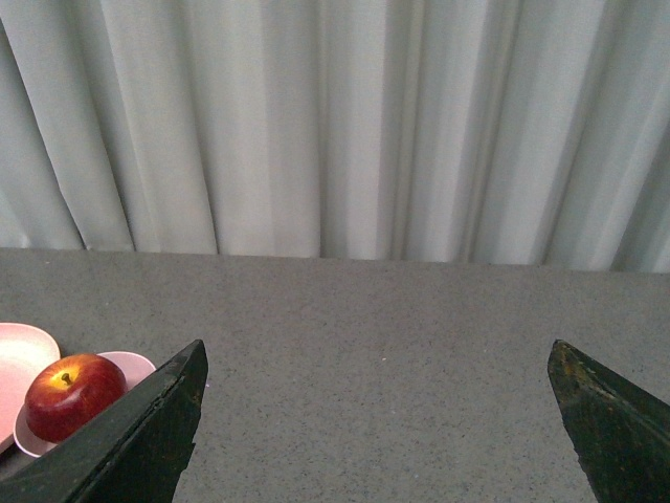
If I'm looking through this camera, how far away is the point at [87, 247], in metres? 0.72 metres from the camera.
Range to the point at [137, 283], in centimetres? Estimated at 64 centimetres.
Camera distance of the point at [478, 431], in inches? About 16 inches.
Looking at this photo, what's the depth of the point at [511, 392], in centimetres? That's 46 centimetres.
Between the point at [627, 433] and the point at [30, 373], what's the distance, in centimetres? Straight line: 58 centimetres.
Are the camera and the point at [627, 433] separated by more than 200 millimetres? no
